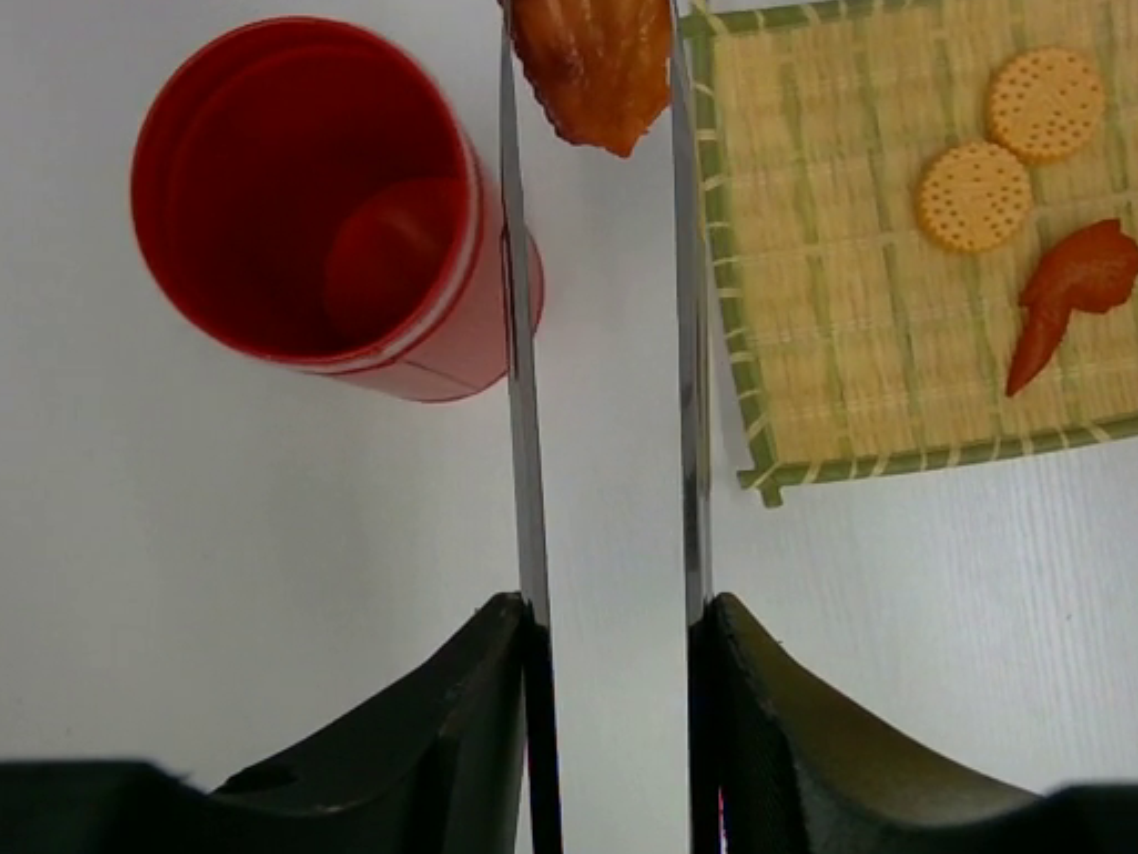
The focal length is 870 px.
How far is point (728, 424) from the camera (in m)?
0.401
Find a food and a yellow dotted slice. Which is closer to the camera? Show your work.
Food: pixel (591, 29), depth ~ 12.6 cm
Yellow dotted slice: pixel (1045, 96), depth ~ 36.8 cm
Comparison: 12.6 < 36.8
Answer: food
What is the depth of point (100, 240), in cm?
41.9
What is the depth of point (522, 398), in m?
0.401
